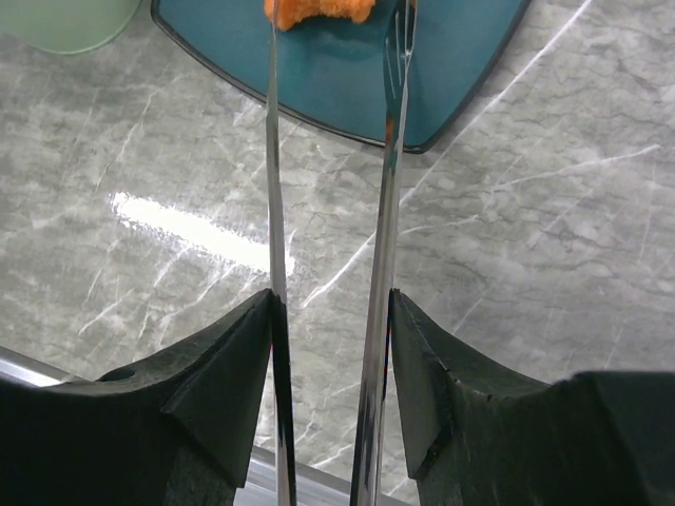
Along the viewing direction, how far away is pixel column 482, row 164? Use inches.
Approx. 9.5 inches

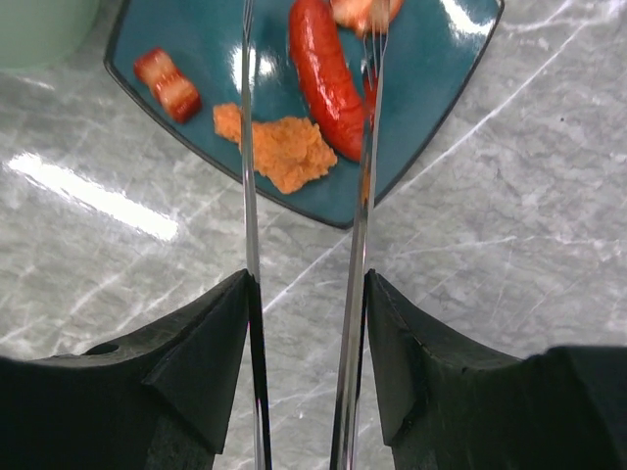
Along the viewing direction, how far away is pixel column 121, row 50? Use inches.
Approx. 8.0 inches

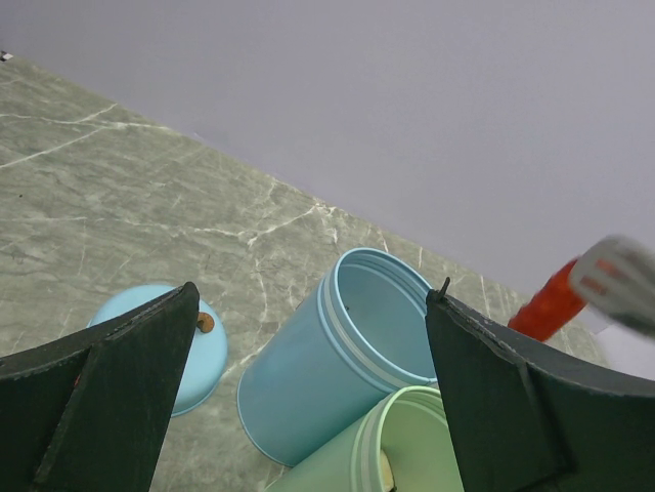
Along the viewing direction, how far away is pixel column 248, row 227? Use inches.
Approx. 19.3 inches

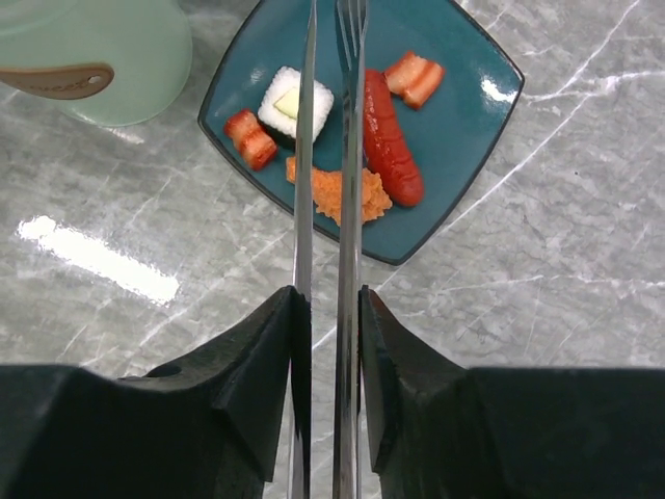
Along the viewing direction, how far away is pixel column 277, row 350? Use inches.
Approx. 4.8 inches

